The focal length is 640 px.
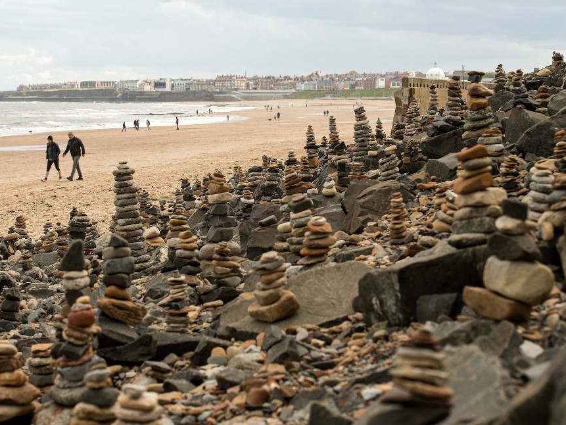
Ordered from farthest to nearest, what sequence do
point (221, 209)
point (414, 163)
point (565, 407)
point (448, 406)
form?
point (414, 163), point (221, 209), point (448, 406), point (565, 407)

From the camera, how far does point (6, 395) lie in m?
6.56

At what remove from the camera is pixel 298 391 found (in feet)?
18.6

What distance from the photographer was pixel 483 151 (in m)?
6.78

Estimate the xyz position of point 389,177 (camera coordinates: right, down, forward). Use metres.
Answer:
(2.42, -0.78, 14.41)

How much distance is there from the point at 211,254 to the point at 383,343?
556 cm

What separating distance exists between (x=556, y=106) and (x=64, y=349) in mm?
12784

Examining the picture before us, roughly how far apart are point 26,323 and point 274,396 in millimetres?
7653

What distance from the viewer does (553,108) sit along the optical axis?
14935mm

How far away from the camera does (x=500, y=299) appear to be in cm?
535

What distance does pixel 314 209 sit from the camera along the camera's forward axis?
42.5 ft

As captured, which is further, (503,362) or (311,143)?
(311,143)

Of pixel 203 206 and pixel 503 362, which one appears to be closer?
pixel 503 362

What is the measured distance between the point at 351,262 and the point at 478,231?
2291 millimetres

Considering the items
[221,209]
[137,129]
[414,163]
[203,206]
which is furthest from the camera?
[137,129]

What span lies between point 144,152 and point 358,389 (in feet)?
142

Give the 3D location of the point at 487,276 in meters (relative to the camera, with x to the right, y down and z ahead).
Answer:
(1.80, 0.57, 5.58)

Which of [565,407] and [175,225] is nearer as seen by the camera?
[565,407]

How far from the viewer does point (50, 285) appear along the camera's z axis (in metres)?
14.4

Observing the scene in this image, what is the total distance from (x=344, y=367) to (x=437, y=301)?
111 centimetres

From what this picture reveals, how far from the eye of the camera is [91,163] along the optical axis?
4071 cm

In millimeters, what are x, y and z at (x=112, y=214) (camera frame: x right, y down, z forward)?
(-6279, 84, 23597)

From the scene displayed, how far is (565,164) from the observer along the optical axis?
7317 millimetres
